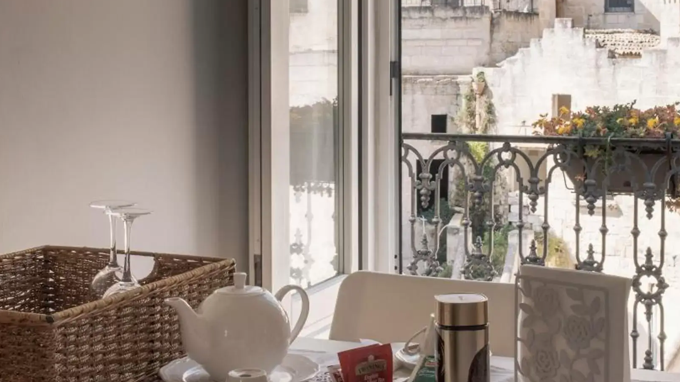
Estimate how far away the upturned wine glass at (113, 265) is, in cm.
177.2
